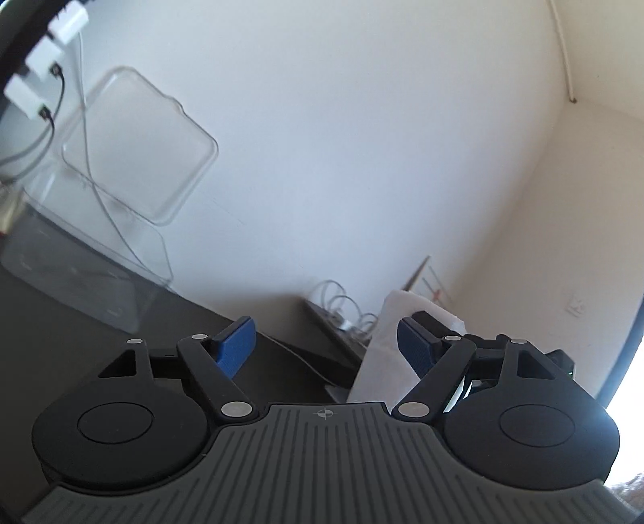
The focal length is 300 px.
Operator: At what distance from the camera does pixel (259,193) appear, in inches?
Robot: 23 inches
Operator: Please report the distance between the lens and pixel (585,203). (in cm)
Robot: 105 centimeters
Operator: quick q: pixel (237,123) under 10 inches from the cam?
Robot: no
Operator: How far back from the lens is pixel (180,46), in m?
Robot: 0.38 meters
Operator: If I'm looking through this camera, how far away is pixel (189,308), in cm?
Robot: 55 centimeters
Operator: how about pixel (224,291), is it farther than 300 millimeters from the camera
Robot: yes
